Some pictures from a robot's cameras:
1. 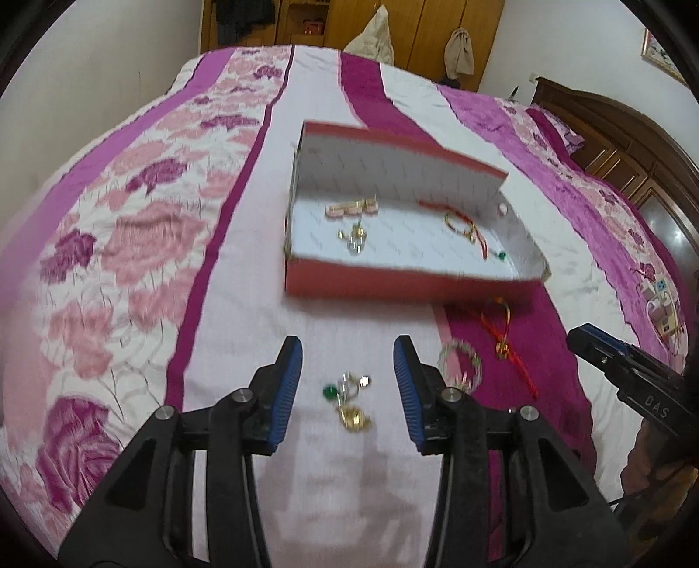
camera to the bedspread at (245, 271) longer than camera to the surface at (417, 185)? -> no
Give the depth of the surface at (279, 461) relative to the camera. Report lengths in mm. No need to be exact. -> 131mm
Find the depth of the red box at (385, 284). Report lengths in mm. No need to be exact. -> 200mm
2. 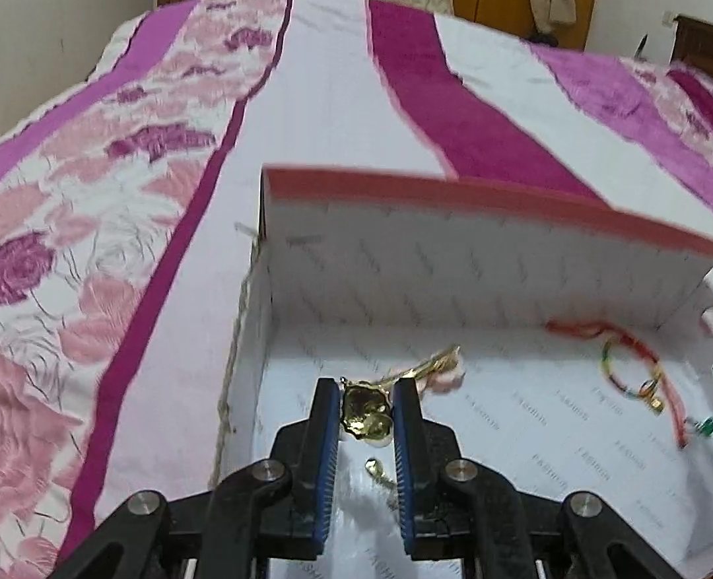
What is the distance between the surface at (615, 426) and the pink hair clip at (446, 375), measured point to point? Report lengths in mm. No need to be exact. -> 99mm
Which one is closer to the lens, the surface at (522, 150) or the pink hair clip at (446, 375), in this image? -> the pink hair clip at (446, 375)
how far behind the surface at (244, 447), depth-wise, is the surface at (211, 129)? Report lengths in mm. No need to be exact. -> 254mm
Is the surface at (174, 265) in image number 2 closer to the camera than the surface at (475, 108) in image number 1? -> yes
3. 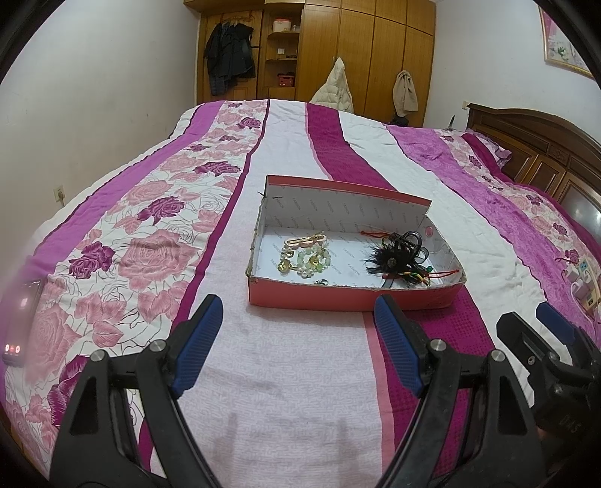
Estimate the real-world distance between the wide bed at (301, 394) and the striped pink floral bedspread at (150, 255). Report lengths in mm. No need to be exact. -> 267mm
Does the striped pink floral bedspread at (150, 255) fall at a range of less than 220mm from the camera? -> no
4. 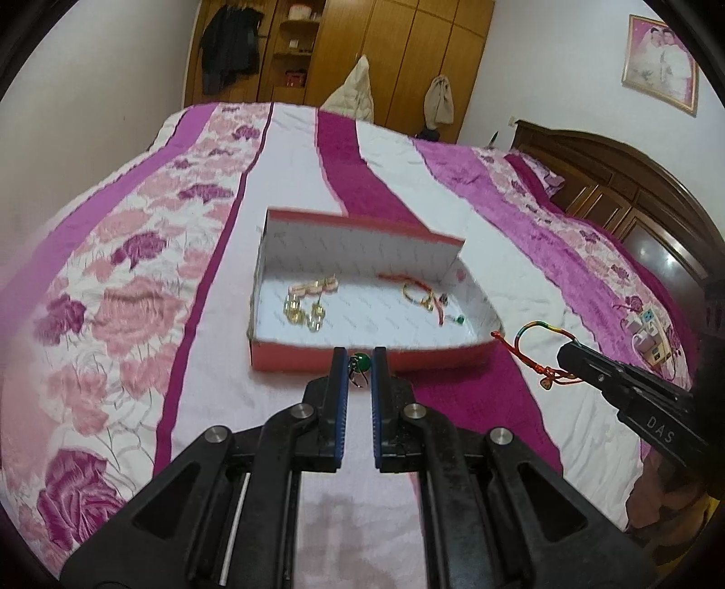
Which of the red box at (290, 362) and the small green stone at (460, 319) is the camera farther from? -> the small green stone
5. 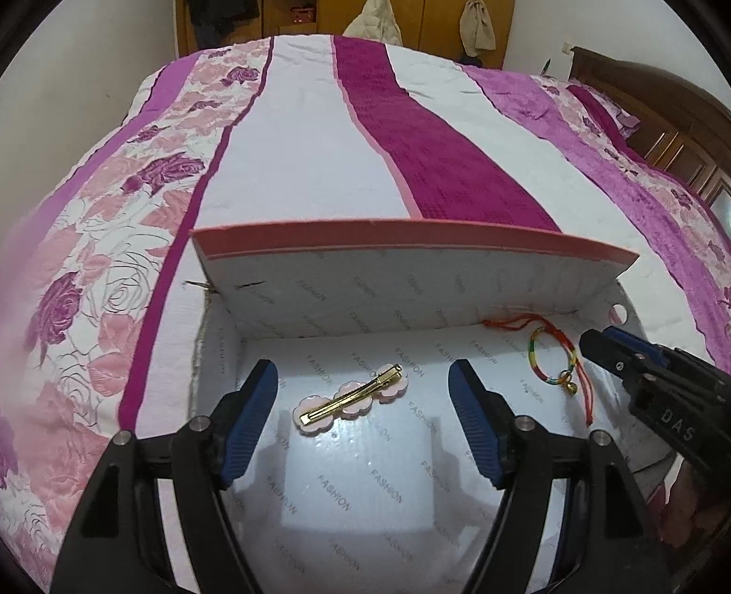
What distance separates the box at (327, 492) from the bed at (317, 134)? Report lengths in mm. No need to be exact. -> 407mm
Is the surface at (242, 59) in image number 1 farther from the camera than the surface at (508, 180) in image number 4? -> no
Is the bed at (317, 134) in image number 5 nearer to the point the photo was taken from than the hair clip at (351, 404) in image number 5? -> no
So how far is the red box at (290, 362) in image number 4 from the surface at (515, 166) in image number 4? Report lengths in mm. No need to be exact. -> 1701mm
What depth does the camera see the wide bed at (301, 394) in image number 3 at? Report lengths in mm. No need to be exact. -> 169mm
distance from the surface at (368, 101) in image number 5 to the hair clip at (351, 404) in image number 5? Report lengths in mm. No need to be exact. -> 592mm
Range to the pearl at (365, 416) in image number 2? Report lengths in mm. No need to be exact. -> 118mm
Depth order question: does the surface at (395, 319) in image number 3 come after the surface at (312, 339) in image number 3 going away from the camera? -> no
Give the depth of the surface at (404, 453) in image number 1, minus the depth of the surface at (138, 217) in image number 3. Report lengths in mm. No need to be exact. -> -196mm
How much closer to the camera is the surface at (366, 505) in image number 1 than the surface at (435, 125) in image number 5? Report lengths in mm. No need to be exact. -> 322mm
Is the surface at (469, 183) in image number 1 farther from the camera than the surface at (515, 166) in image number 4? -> no
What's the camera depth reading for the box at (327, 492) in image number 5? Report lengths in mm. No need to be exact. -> 116mm
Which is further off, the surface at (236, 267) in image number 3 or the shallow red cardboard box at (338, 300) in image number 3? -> the surface at (236, 267) in image number 3
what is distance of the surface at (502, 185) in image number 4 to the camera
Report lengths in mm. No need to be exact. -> 1203mm
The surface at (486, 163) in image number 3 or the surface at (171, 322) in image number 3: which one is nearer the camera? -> the surface at (171, 322) in image number 3
